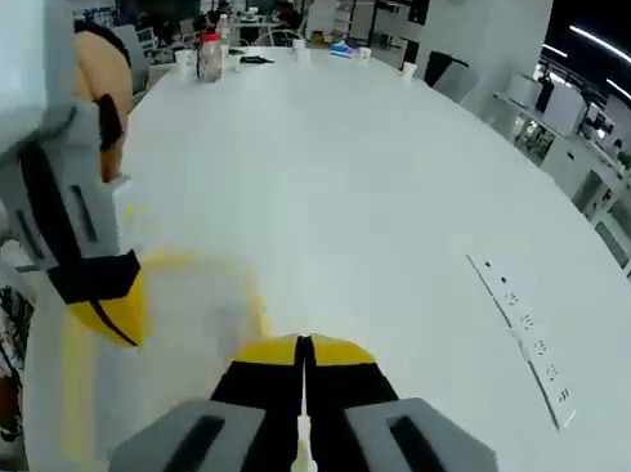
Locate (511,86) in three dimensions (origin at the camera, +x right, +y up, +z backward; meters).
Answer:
(1.817, 1.306, -1.700)

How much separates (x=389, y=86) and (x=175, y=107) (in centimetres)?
78.1

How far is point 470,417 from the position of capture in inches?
7.36

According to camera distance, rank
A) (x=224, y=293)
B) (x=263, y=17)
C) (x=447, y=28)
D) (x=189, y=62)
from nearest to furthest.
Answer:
(x=224, y=293) → (x=189, y=62) → (x=447, y=28) → (x=263, y=17)

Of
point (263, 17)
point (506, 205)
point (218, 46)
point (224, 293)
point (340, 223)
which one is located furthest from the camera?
point (263, 17)

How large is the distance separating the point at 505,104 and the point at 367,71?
1894 millimetres

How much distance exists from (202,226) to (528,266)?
48.2 cm

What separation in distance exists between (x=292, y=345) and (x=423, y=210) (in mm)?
344

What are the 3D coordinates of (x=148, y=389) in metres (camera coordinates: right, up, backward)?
(-0.141, -0.137, -0.175)

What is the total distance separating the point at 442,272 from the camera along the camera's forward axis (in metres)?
0.311

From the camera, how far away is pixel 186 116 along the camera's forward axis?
1.761 feet

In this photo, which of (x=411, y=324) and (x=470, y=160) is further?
(x=470, y=160)

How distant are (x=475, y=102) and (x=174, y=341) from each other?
9.572 feet

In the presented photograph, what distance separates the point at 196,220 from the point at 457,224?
0.375 metres

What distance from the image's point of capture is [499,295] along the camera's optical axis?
29.2 cm

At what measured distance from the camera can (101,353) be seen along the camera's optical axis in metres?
0.182

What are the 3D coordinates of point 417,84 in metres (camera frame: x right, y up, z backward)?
(0.498, 0.711, -1.079)

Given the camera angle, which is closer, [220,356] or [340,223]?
[220,356]

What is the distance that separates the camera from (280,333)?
0.238 meters

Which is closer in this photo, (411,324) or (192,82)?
(411,324)

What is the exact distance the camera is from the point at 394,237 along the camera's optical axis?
0.343 meters

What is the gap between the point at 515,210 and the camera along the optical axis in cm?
43.7

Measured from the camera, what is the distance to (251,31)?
4026mm
